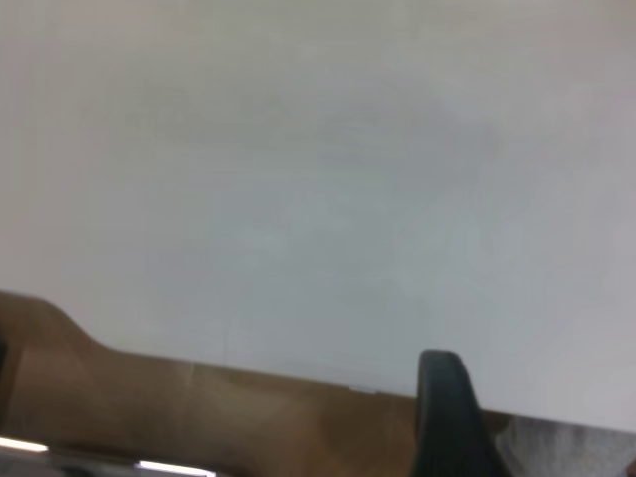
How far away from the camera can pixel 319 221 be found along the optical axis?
408mm

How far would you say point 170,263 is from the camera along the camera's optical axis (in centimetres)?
39.3

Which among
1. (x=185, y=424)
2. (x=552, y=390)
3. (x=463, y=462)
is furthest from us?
(x=185, y=424)

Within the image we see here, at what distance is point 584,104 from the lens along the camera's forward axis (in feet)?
1.450

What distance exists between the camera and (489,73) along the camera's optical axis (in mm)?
441

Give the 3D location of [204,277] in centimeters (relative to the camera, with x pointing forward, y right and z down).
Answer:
(39.3, -7.3, 2.5)

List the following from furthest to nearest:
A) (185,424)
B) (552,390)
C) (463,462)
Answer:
(185,424)
(552,390)
(463,462)

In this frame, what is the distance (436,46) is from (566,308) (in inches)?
8.04

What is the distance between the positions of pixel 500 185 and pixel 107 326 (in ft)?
0.908

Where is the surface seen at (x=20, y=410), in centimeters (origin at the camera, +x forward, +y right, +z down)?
(114.8, -56.0, 32.5)

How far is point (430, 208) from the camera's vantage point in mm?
416

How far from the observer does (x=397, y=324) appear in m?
0.396

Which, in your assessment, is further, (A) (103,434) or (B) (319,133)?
(A) (103,434)

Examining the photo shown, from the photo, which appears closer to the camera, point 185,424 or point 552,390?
point 552,390

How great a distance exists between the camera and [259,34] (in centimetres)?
43.4

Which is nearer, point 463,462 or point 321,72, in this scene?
point 463,462

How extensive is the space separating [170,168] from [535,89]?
26.3 centimetres

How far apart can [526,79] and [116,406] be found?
97.2 cm

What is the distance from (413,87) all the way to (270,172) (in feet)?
0.393

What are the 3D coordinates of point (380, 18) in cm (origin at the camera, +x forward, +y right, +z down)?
(44.4, 4.5, -15.9)

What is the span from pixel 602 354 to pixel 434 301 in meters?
0.114

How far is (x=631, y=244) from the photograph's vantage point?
0.422 meters

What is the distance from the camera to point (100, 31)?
0.424 metres
